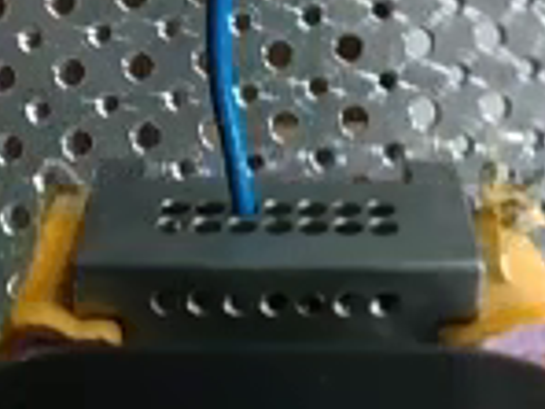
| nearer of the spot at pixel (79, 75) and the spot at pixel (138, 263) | the spot at pixel (138, 263) |
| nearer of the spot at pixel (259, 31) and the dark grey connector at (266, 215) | the dark grey connector at (266, 215) |
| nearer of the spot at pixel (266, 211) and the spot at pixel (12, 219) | the spot at pixel (266, 211) |
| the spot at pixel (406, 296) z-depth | 116 millimeters |
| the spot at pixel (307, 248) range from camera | 117 millimeters |
